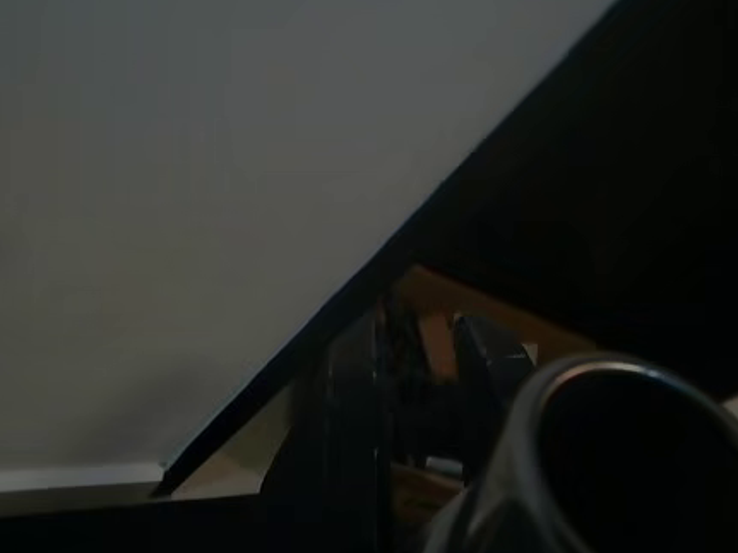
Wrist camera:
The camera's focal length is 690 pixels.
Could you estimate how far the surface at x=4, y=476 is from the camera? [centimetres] Approximately 60.6 cm.
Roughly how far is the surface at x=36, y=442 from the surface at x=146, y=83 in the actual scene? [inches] 15.8 in or so.
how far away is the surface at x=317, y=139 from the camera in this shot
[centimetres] It's 35.5 cm away.
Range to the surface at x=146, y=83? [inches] Depth: 11.4 in.
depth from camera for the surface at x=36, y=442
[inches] The camera is 22.5 in from the surface at x=36, y=442.
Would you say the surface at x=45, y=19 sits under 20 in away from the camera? yes
